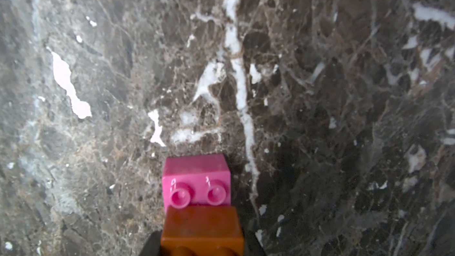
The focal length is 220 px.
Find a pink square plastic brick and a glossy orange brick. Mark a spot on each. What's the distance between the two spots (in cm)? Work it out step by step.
Pink square plastic brick: pixel (195, 176), depth ≈ 9.8 cm
Glossy orange brick: pixel (202, 241), depth ≈ 8.2 cm
Gap across the image ≈ 1.9 cm
Depth gap = 9.8 - 8.2 = 1.6 cm
Distance = sqrt(gap across the image^2 + depth gap^2) = sqrt(1.9^2 + 1.6^2) = 2.5 cm
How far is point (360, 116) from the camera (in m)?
0.118
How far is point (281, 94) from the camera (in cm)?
11.2
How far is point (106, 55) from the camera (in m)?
0.102
